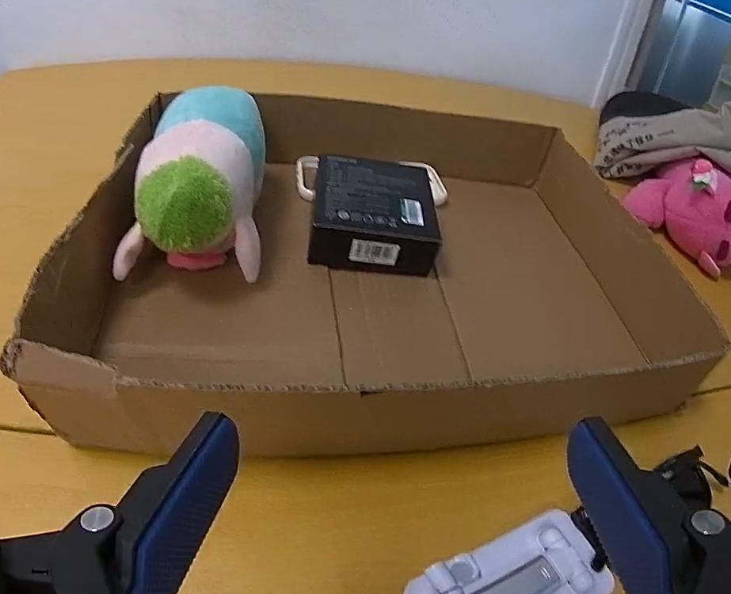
- Tell me how far into the scene the surface at x=340, y=420 sits, measured from the camera.
- Around 0.223 meters
- Tell me how far into the scene the surface at x=19, y=177 sits, measured from the camera.
- Around 0.430 meters
- Tell me how far into the scene the surface at x=588, y=412 sits, measured from the camera.
- Around 0.271 meters
- Tell me how far into the scene the surface at x=128, y=574 sits, measured from the camera.
- Around 0.065 meters
- Tell me how far into the scene the surface at x=13, y=106 sits, measured from the camera.
- Around 0.574 meters
- Tell me how far into the scene the surface at x=293, y=264 sits, measured from the camera.
- Around 0.376 meters
- Can you measure the surface at x=588, y=412 to the surface at x=293, y=264?
- Around 0.240 meters
- Estimate the distance that separates the surface at x=19, y=177 and the surface at x=340, y=420.
- Around 0.468 meters
